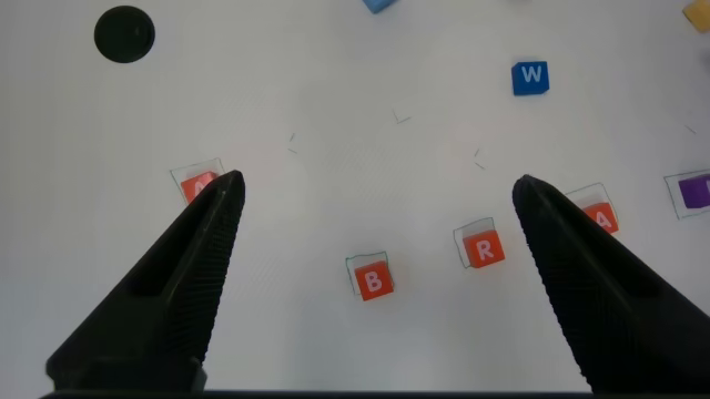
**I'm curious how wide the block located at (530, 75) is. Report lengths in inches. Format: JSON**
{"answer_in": 1.4}

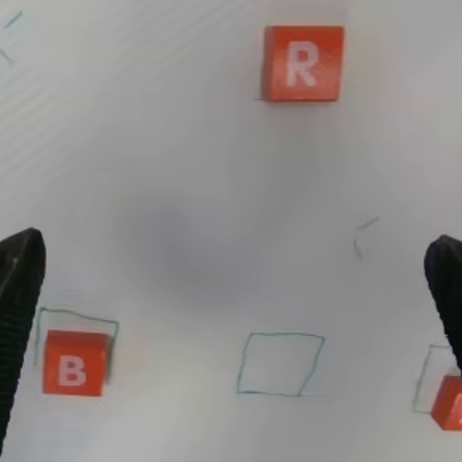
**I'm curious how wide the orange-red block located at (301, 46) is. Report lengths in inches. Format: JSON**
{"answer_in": 1.2}

